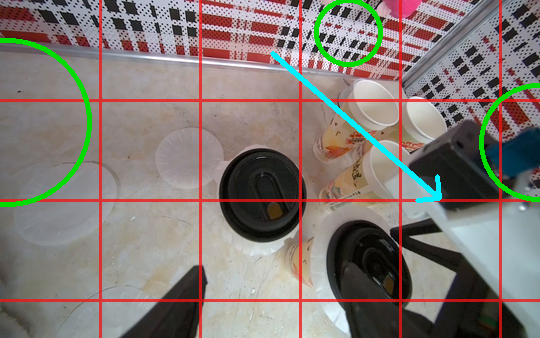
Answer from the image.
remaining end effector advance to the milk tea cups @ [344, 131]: 10.6 inches
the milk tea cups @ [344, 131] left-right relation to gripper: right
